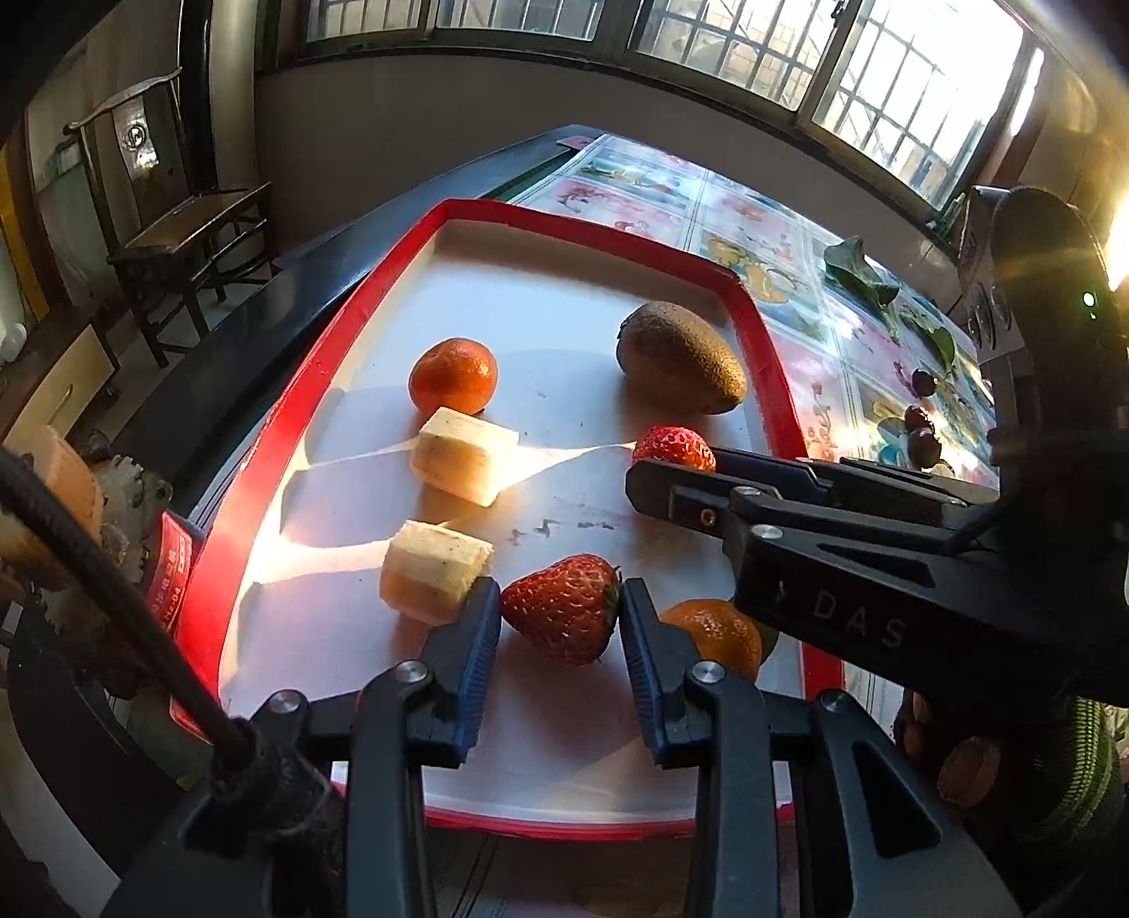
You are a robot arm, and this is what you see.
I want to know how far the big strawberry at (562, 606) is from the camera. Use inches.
Around 3.9 in.
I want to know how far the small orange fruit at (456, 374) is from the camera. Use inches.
Around 5.7 in.
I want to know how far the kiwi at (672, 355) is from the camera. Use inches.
Around 6.6 in.
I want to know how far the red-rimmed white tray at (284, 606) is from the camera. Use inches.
Around 4.5 in.
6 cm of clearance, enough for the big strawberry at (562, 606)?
Yep.
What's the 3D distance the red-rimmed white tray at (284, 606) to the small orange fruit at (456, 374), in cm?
About 9.8 cm, straight-line.
